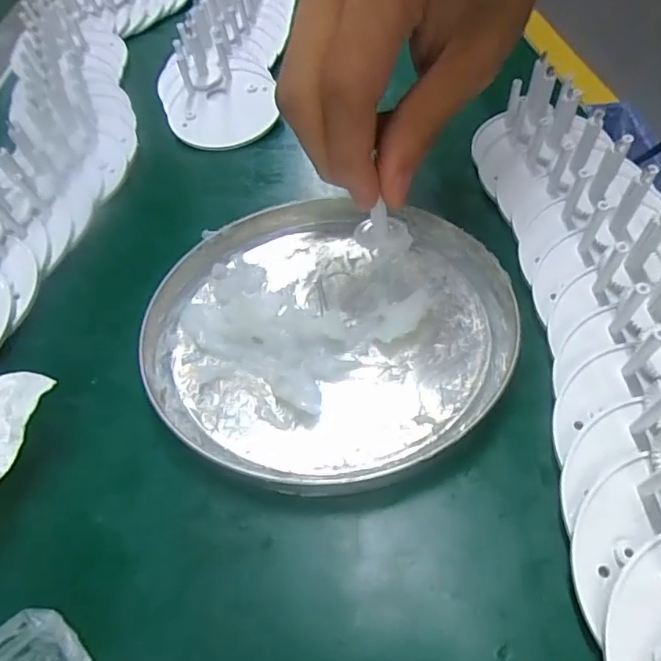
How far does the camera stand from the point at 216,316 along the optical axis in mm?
198

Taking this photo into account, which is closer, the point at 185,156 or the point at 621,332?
the point at 621,332

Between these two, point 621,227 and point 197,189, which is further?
point 197,189

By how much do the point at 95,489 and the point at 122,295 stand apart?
0.281 ft

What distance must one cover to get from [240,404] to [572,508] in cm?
10.3

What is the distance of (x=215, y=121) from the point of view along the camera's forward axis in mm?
300

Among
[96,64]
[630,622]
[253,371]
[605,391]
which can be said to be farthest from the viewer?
[96,64]

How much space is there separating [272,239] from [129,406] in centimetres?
9.3

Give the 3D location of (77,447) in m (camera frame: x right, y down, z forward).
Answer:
(-0.081, 0.037, 0.176)

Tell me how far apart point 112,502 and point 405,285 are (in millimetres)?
125

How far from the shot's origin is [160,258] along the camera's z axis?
0.773ft

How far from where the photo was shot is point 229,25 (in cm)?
33.8

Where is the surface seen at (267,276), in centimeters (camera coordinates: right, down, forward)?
(-2.5, -2.2, 22.2)

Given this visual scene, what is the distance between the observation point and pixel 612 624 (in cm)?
12.5

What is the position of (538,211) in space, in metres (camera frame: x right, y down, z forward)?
(0.083, -0.047, 0.220)

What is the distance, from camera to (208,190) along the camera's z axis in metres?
0.267

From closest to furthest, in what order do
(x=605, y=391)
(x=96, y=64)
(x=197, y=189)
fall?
(x=605, y=391)
(x=197, y=189)
(x=96, y=64)

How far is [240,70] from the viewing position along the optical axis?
316 mm

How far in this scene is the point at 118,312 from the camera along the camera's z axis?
0.218m

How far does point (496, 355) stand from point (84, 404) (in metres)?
0.140

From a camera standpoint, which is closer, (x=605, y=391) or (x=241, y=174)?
(x=605, y=391)

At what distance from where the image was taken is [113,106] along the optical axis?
0.301 metres
